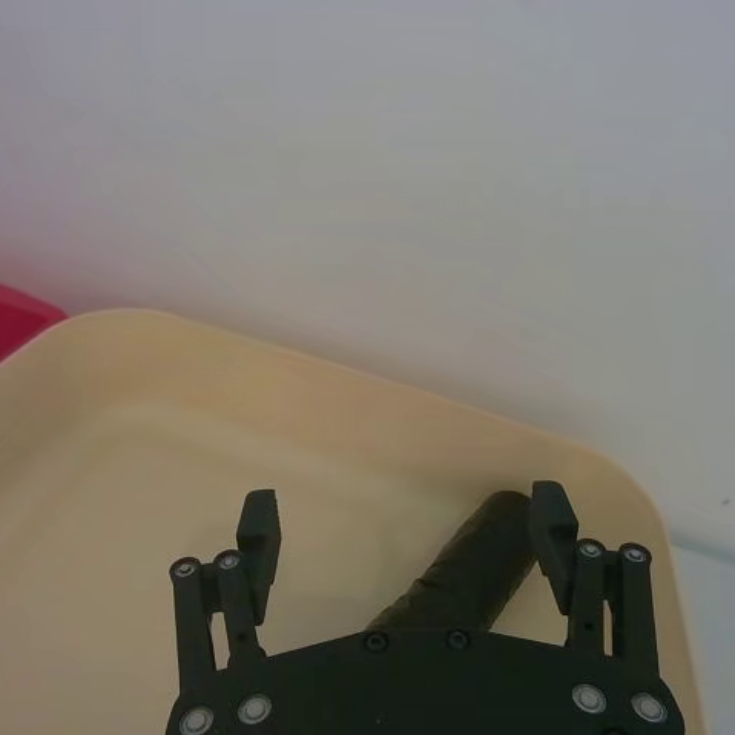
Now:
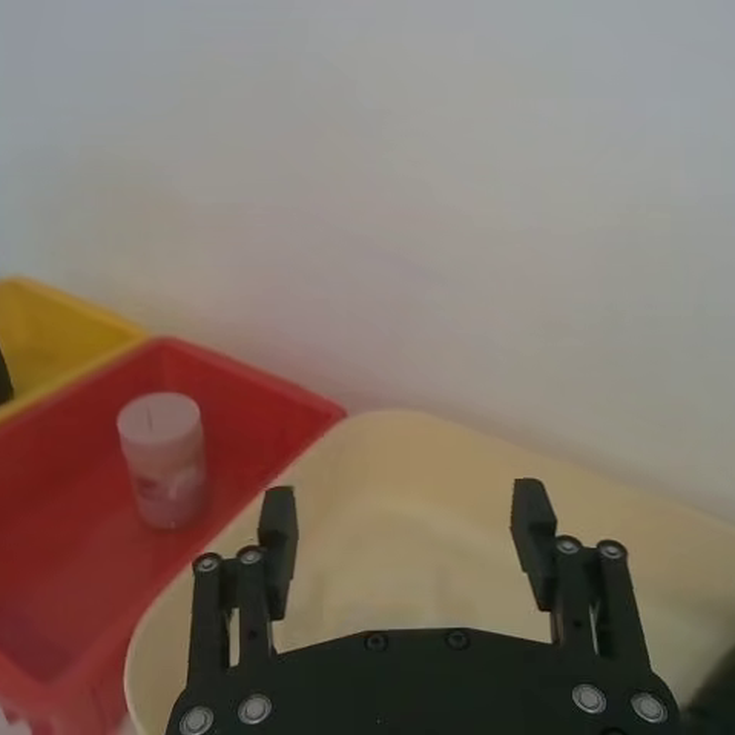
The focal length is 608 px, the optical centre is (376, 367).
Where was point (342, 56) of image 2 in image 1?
out of view
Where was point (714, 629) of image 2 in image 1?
[455, 504]
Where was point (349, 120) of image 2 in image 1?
out of view
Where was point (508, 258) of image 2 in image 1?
[237, 130]
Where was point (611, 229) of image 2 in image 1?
[340, 97]
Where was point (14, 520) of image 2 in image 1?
out of view
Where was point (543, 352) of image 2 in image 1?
[285, 238]
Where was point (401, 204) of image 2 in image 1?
[108, 60]
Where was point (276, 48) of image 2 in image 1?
out of view
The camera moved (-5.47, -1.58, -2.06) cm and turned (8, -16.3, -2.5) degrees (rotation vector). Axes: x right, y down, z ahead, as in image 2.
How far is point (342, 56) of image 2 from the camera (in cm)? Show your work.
In image 1: out of view, so can't triangulate
Depth by eye ≈ 35.9 cm
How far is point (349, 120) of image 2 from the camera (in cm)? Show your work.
In image 1: out of view, so can't triangulate
Depth by eye ≈ 37.6 cm
